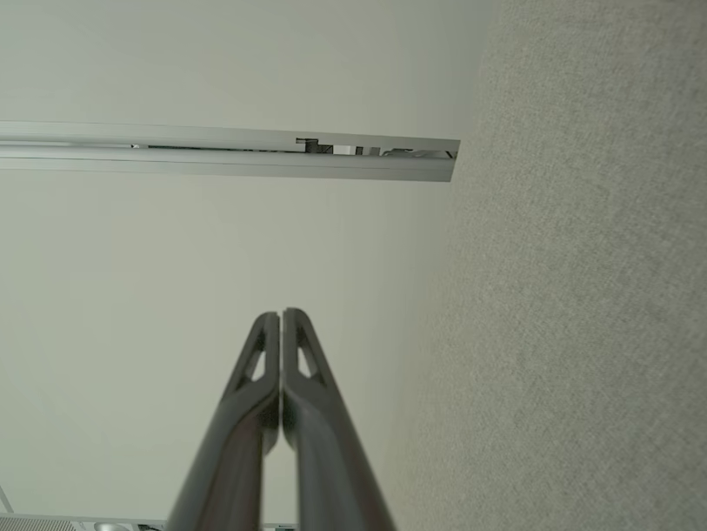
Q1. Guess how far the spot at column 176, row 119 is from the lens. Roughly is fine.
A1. 63 cm

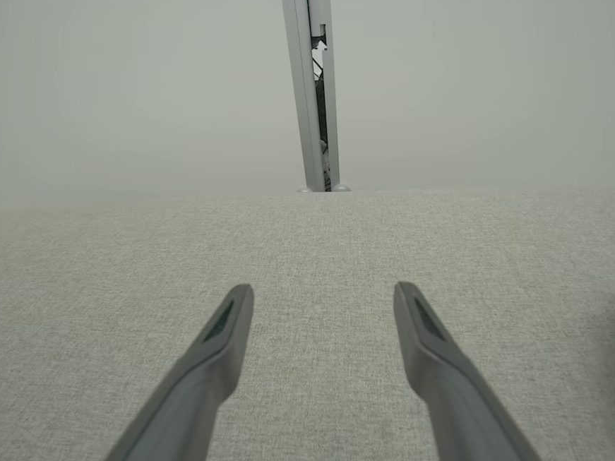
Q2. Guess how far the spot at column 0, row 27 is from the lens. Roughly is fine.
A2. 60 cm

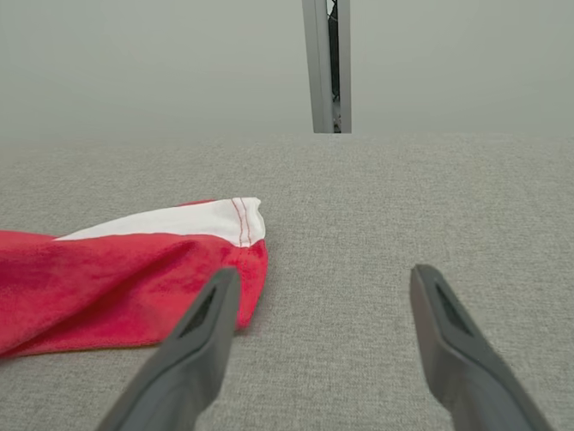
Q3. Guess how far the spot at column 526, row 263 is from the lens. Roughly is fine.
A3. 23 cm

